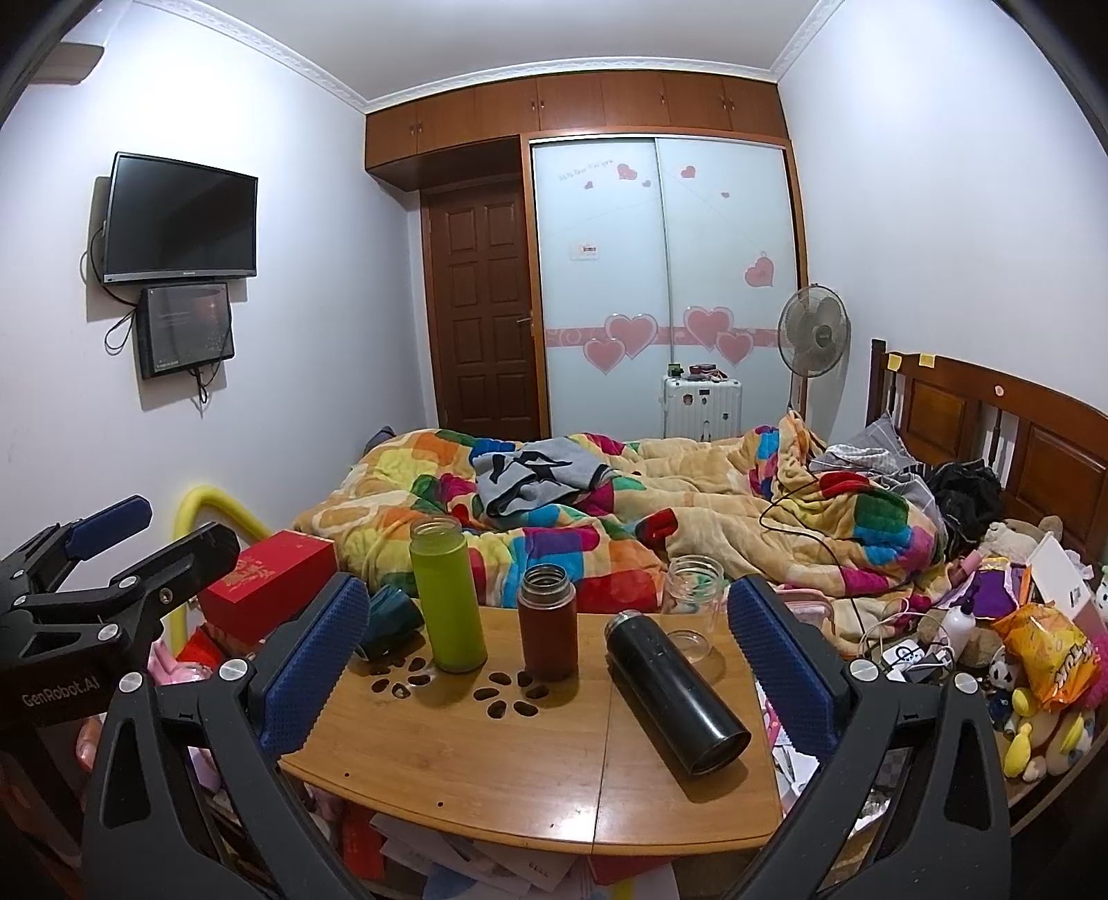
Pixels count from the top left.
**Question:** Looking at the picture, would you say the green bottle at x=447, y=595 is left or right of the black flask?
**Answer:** left

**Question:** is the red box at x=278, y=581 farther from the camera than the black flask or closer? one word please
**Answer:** farther

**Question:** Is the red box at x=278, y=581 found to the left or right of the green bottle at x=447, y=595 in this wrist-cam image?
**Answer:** left

